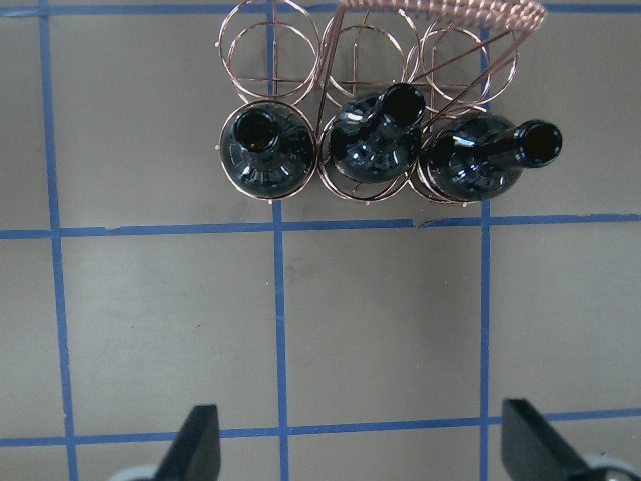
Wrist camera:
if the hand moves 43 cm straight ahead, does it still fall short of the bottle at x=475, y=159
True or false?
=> False.
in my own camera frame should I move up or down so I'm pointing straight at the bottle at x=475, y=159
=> The gripper should go up.
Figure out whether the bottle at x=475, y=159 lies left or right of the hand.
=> Going by the photo, right.
